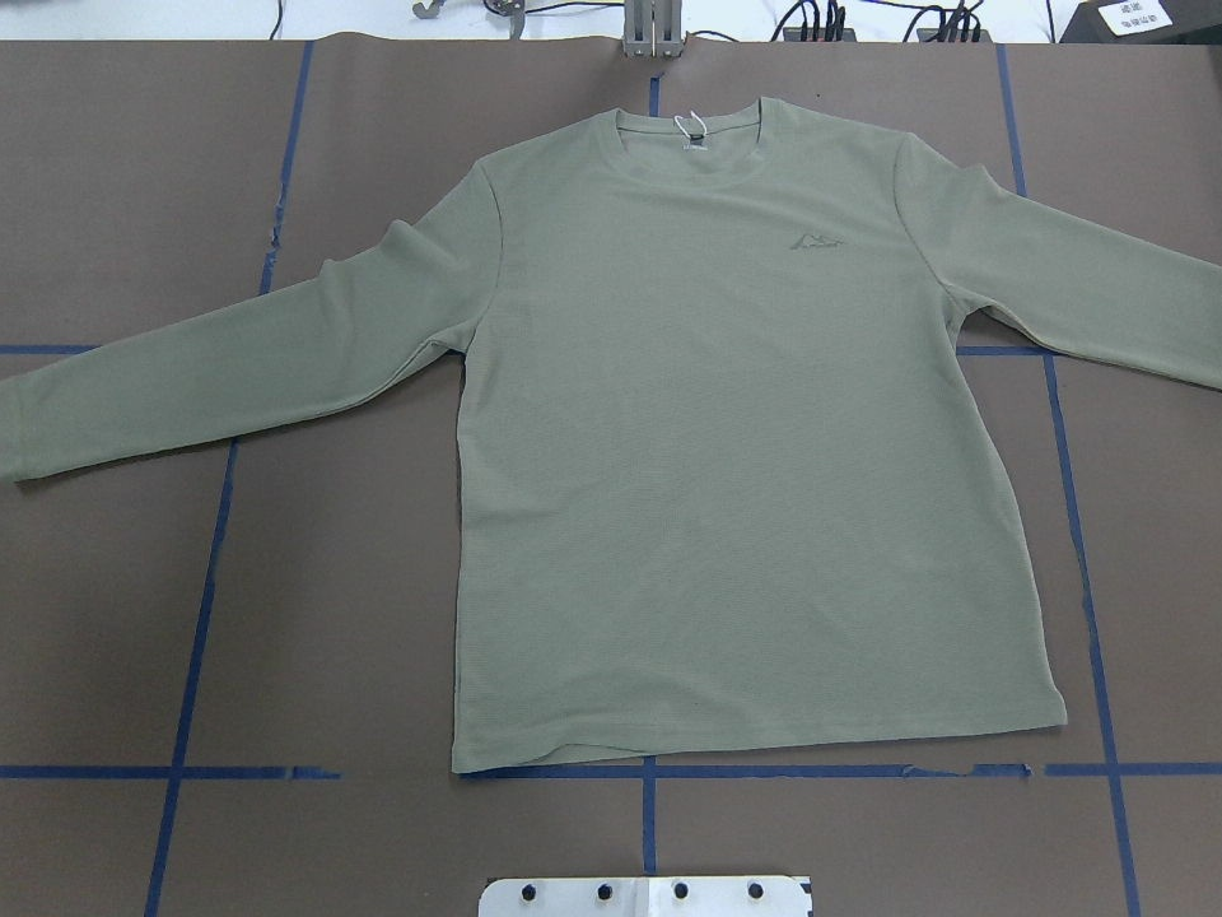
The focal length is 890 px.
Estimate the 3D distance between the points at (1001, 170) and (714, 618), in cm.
59.2
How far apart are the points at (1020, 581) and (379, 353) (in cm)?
65.3
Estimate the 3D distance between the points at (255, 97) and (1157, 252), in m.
1.003
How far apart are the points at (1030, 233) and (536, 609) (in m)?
0.643
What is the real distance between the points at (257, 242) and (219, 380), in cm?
16.1
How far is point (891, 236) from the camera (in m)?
0.941
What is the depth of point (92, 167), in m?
0.974
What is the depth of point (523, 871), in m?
0.723
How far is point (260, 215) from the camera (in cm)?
94.6
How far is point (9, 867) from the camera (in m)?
0.723
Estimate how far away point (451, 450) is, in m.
0.858
